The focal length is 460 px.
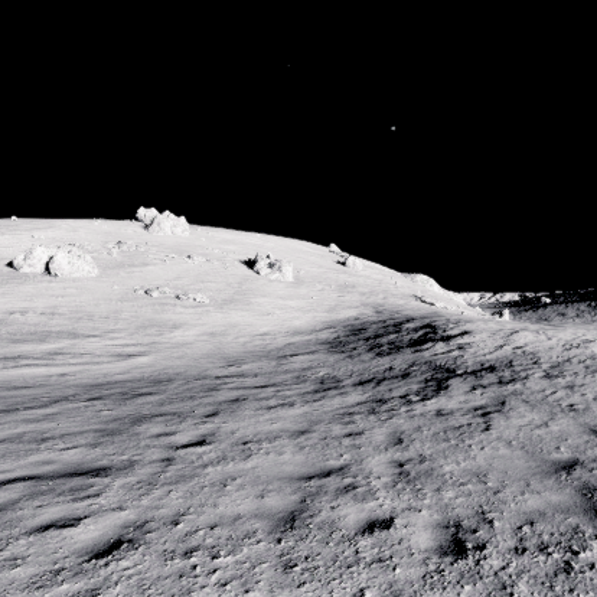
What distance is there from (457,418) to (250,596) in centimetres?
761

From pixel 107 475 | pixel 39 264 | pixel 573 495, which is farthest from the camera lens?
pixel 39 264

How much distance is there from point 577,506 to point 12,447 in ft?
33.0

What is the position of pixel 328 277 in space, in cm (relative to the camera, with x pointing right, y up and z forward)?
(463, 338, 6935)

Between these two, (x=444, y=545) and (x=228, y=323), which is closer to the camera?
(x=444, y=545)

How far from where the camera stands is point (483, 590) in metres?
5.04

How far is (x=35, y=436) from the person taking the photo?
1073cm

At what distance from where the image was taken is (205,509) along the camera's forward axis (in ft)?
23.0

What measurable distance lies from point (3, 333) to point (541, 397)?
27755mm

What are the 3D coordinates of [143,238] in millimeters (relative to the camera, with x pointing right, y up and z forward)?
(-21878, 8815, 66651)

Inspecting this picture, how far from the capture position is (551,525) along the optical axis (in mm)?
6209

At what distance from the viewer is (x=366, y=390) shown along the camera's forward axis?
50.1 feet

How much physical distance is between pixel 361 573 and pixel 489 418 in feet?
22.7

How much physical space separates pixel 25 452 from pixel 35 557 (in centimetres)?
441

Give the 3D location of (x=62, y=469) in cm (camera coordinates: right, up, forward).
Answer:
(-401, -286, 868)

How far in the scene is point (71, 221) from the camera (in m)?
70.1

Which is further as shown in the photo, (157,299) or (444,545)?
(157,299)

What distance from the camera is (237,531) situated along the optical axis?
6.36m

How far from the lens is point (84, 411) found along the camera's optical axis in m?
13.0

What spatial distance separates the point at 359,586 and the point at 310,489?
249cm

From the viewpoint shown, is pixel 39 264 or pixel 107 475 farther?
pixel 39 264

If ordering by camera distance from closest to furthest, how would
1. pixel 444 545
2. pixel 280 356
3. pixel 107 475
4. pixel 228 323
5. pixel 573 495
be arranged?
pixel 444 545 → pixel 573 495 → pixel 107 475 → pixel 280 356 → pixel 228 323

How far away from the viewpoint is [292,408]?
12981mm
